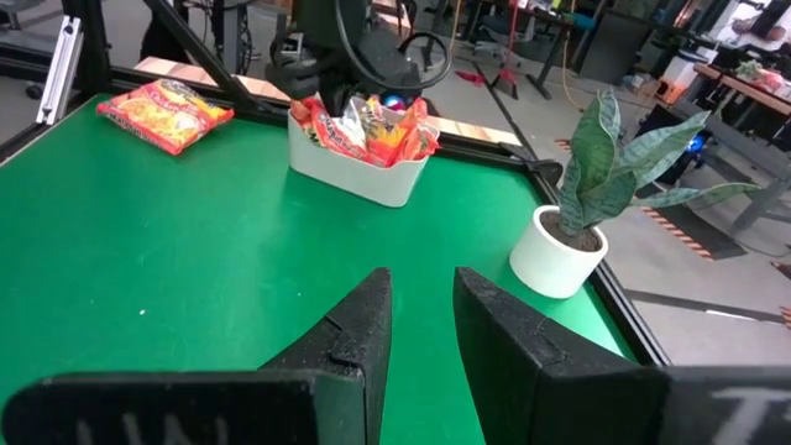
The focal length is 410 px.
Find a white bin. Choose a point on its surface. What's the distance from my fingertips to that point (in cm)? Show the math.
Where the fingertips would meet: pixel (433, 294), depth ≈ 10.9 cm
White bin: pixel (359, 167), depth ≈ 53.8 cm
Forward = object depth − fingertip depth = 53.8 − 10.9 = 42.9 cm
Right of the fingertips ≈ -5.6 cm
Down from the fingertips ≈ -9.3 cm
Distance = √(forward² + right² + down²) = √(42.9² + (-5.6)² + (-9.3)²) = 44.3 cm
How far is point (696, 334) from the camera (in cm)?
189.0
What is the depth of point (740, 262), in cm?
254.4
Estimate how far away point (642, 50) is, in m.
4.531
